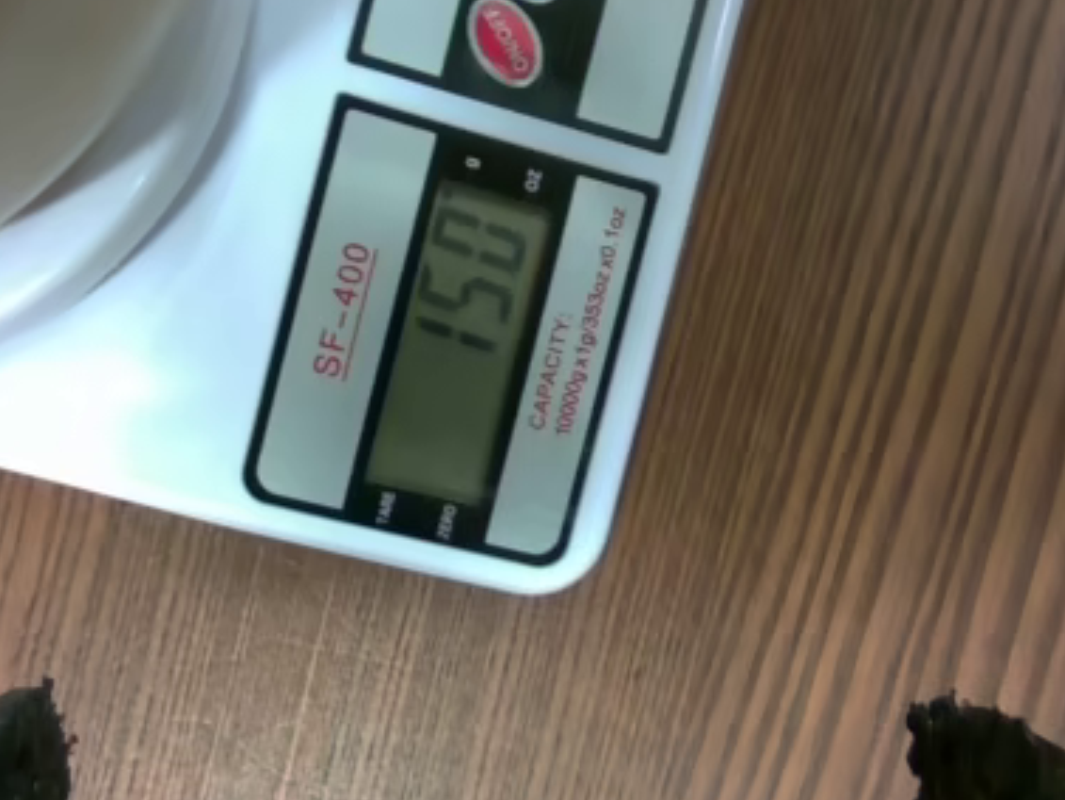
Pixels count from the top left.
- To get the display over to the scale at <300, 332>, would it have to go right or left in the image?
- Left.
- Is the display too wide for fingers limited to a 0.9 cm opening?
- Yes.
